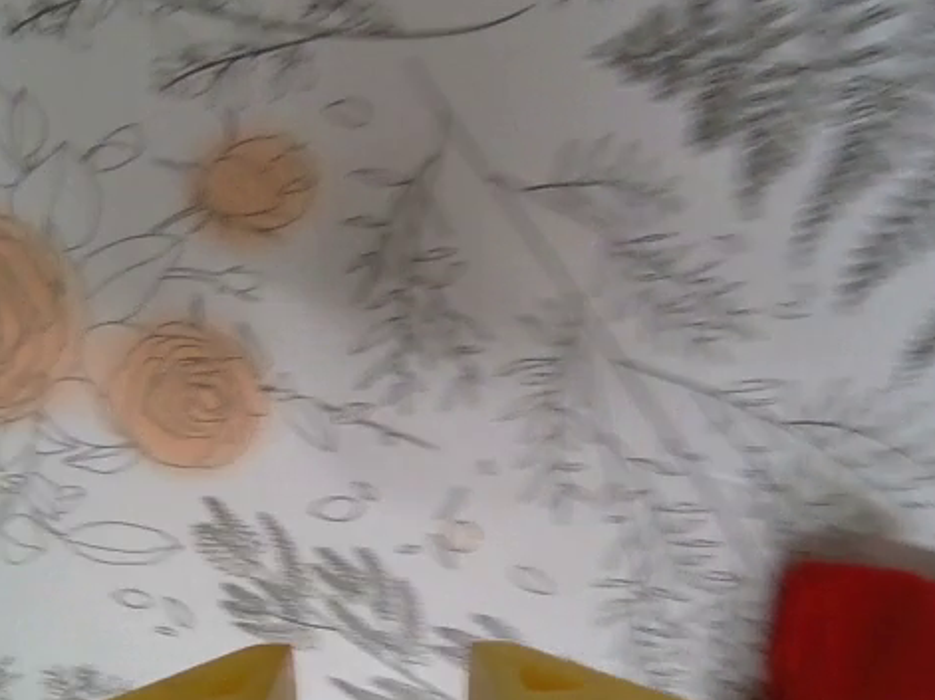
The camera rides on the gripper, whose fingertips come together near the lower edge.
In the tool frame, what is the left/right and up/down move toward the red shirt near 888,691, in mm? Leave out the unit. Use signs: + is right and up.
86, -30

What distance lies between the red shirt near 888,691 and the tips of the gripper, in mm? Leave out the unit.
95

